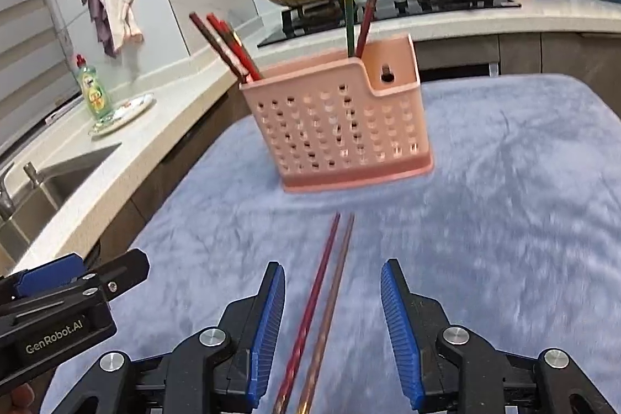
Which side of centre would the green soap bottle seen at (98, 104) appear on in a copy of this photo wrongly mirrored left-to-right once, right or left?
Answer: Right
On which side should I place a label so it stays clear of the green soap bottle seen at (98, 104), left or right?
Answer: Right
